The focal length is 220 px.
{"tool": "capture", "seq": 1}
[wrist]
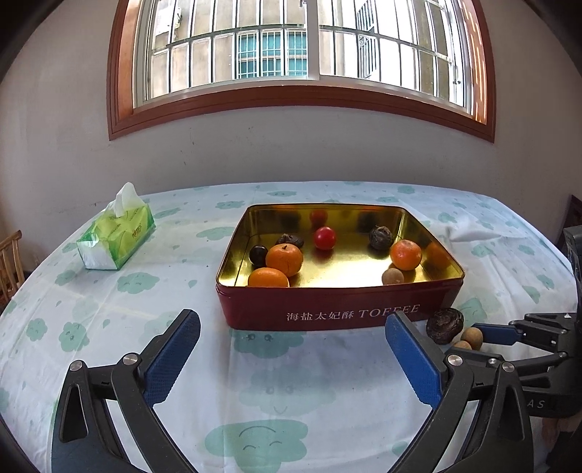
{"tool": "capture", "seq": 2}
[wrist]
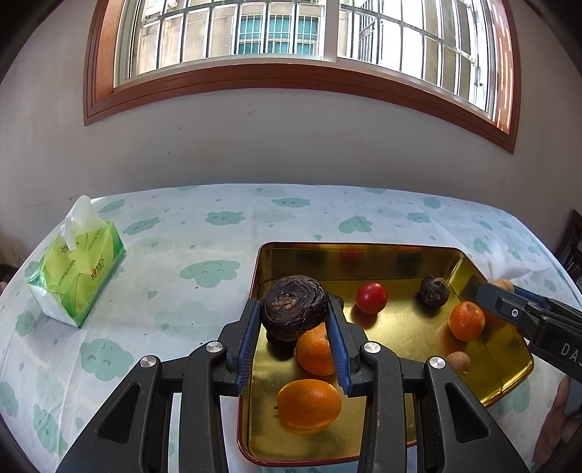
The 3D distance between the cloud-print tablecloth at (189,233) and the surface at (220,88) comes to 38 centimeters.
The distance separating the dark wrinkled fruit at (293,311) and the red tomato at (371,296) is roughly 11 centimeters.
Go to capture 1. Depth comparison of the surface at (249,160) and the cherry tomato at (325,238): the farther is the surface at (249,160).
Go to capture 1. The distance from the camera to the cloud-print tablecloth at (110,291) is 22 centimeters.
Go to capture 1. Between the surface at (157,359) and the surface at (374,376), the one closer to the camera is the surface at (157,359).
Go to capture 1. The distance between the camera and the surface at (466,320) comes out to 18 centimeters.
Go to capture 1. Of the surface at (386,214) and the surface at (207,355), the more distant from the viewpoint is the surface at (386,214).
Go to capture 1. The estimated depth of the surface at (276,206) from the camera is 31 centimeters.
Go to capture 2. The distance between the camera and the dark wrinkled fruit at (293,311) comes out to 11 centimeters.
